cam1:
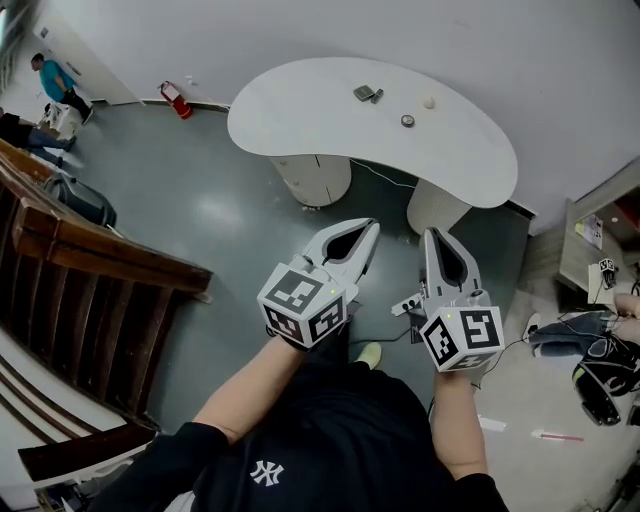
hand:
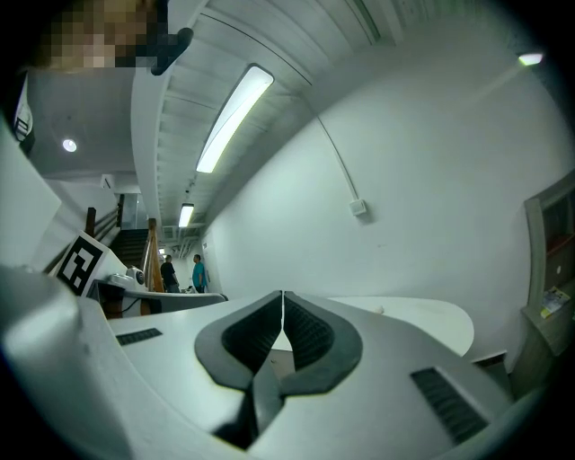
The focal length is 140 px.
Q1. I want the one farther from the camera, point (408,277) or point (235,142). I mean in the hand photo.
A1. point (235,142)

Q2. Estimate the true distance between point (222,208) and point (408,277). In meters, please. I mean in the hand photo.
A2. 2.72

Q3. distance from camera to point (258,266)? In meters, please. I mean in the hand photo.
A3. 1.66

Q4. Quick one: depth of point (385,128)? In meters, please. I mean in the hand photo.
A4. 0.64

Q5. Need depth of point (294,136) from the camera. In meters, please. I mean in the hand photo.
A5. 1.17

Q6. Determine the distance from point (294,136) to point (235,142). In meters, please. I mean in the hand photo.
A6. 0.85

